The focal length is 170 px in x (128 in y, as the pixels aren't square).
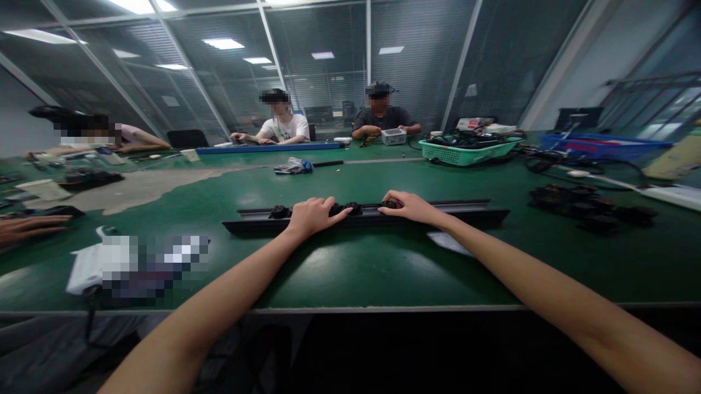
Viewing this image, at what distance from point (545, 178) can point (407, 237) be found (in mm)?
647

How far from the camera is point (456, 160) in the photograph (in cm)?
73.3

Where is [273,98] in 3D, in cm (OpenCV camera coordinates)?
(-65.5, -114.3, 141.0)

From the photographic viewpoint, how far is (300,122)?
62.24 inches

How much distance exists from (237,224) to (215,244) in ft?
0.266

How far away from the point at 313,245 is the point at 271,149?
1284 mm

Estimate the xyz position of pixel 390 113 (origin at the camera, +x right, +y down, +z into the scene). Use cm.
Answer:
(32.8, -105.6, 152.0)

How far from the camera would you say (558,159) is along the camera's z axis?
2.295 feet

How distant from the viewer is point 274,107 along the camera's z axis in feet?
5.041

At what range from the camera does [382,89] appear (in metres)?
1.332

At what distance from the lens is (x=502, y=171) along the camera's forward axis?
0.679 metres

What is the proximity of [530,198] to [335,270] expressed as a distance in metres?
0.571

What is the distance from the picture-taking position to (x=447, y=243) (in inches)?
13.05

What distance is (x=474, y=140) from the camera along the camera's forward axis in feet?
2.891

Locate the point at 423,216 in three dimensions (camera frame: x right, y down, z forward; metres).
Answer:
(0.132, 0.034, 0.319)

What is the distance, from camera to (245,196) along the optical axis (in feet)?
1.923

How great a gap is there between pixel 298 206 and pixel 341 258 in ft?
0.518

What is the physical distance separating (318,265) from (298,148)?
4.041 feet
